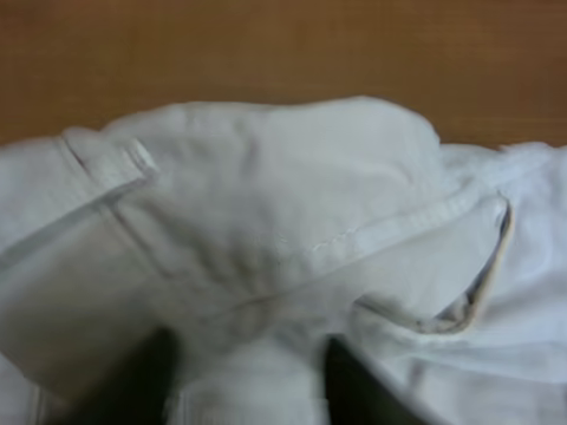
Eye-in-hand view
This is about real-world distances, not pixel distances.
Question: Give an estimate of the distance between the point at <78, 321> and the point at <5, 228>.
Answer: ~5.3 centimeters

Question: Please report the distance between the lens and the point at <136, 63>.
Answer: ~23.0 centimeters

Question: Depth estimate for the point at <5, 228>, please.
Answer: ~15.9 centimeters

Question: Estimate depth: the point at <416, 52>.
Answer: ~29.4 centimeters

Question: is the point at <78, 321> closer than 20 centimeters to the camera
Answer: yes

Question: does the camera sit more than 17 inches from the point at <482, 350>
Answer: no

